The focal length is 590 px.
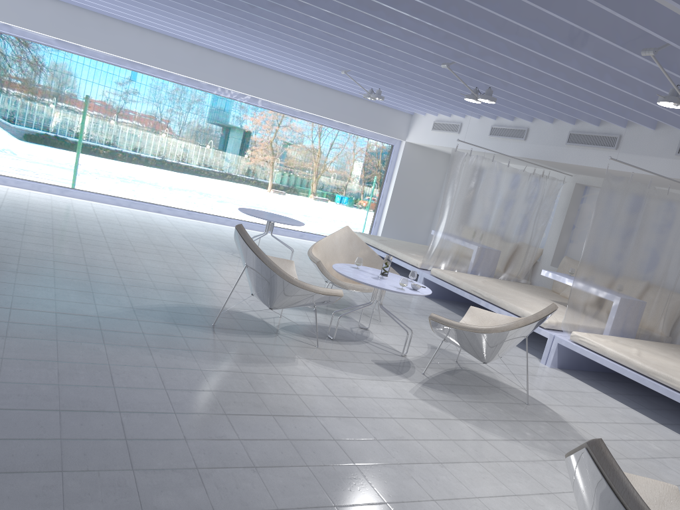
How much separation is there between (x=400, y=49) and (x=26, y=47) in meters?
6.47

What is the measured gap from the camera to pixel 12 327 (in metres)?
3.30

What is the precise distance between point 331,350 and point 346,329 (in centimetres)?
71

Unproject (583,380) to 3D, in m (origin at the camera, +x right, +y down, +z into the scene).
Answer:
(2.19, 1.13, 5.29)

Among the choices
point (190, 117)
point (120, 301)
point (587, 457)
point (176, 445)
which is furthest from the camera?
point (190, 117)

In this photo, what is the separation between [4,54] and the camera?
28.8 feet

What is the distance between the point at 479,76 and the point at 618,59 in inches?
69.3

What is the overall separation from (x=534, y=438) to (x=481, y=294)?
287 cm

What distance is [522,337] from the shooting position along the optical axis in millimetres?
4172

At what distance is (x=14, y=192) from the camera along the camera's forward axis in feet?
24.4

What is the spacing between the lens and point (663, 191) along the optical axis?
564 centimetres

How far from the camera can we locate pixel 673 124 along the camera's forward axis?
560cm

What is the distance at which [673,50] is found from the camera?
3871mm

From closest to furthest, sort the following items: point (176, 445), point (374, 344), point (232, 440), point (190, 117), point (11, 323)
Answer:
point (176, 445), point (232, 440), point (11, 323), point (374, 344), point (190, 117)

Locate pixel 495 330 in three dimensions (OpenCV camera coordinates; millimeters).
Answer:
(1053, 510, 3984)

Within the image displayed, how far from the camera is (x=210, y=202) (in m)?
10.6

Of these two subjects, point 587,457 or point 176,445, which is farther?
point 176,445

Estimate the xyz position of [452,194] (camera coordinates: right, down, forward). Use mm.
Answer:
(1388, -741, 7262)

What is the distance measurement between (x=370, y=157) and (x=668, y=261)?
6.80 meters

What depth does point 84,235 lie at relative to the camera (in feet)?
19.8

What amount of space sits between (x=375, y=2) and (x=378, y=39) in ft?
2.74

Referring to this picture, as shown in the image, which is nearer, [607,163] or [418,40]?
[418,40]

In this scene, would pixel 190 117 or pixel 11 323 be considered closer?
pixel 11 323
